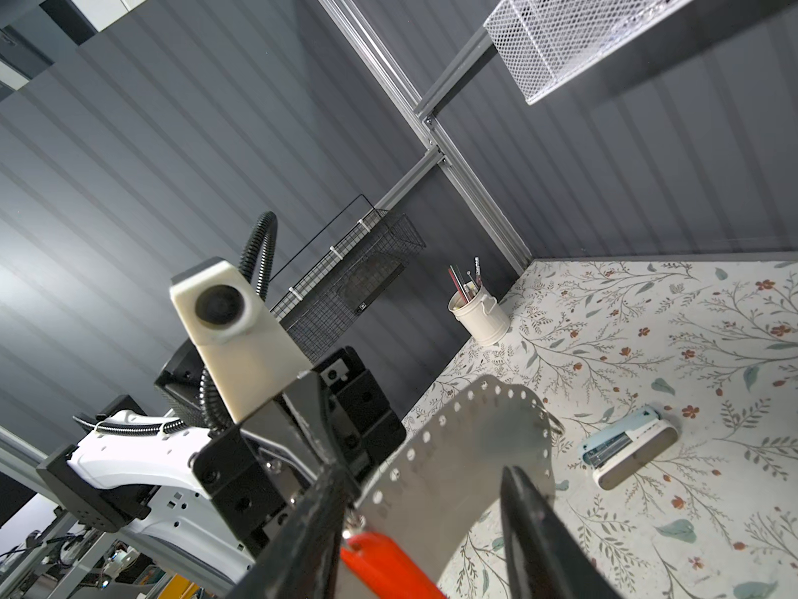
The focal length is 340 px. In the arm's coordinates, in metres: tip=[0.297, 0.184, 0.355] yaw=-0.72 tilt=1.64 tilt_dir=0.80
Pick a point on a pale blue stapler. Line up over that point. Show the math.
Pale blue stapler: at (630, 450)
Spot straight below the gripper: below the image
Error right in the image ≈ 0.054 m
Error up in the image ≈ 0.218 m
Image right, in the arm's axes = (cos(yaw), sin(yaw)) = (cos(-0.72), sin(-0.72)) = (0.752, -0.659)
Image up, in the arm's axes = (-sin(yaw), cos(yaw)) = (0.659, 0.752)
Move = error right × image right + error up × image up = 0.054 × (0.752, -0.659) + 0.218 × (0.659, 0.752) = (0.184, 0.128) m
Goal = tip + move = (0.297, 0.184) + (0.184, 0.128) = (0.481, 0.312) m
Length of the move = √(0.184² + 0.128²) = 0.224 m
Lined up to begin with (within 0.02 m)? 0.224 ≥ 0.02, so no
